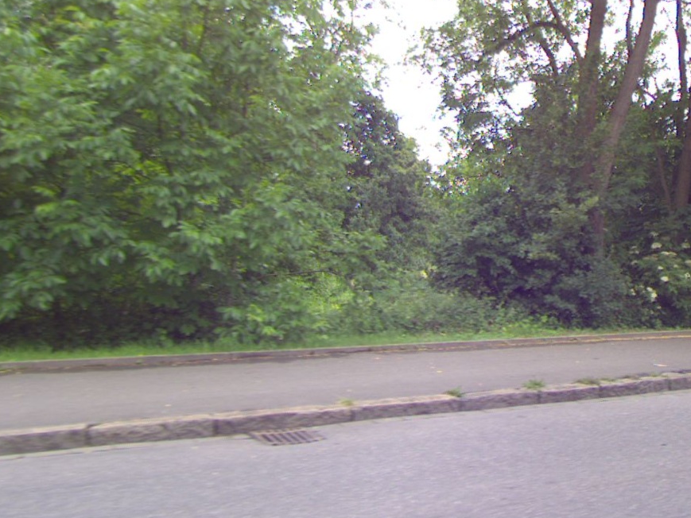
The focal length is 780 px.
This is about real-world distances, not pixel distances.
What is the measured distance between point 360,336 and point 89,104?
4207mm

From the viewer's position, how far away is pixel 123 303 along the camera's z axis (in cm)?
1294

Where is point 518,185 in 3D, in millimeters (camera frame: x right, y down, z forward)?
(2996, -1221, 13222)

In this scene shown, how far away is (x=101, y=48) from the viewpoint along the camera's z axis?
10382 millimetres

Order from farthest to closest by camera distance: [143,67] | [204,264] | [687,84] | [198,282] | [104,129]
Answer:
[687,84] → [198,282] → [204,264] → [104,129] → [143,67]

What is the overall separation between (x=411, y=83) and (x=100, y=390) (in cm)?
1175

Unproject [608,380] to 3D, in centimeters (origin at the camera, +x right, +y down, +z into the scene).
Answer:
(293, 130, 843)

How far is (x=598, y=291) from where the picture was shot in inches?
504

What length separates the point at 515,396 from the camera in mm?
7838

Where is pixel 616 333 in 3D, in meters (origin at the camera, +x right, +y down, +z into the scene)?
(4.14, 1.10, 11.57)

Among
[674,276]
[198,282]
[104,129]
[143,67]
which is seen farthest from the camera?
[674,276]

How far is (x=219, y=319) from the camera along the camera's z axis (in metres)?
12.0

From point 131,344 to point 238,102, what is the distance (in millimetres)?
4539

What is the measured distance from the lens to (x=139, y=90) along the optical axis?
8775mm

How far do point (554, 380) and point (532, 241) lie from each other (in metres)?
4.61

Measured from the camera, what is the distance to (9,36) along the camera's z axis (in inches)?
375

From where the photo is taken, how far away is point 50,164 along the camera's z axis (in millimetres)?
10267

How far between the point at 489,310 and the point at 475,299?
1.07 ft

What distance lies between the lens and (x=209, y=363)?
8.63 m

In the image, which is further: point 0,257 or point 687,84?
point 687,84

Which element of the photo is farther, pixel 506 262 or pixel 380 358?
pixel 506 262

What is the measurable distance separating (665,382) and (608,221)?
7683 mm

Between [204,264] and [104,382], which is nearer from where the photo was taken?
[104,382]
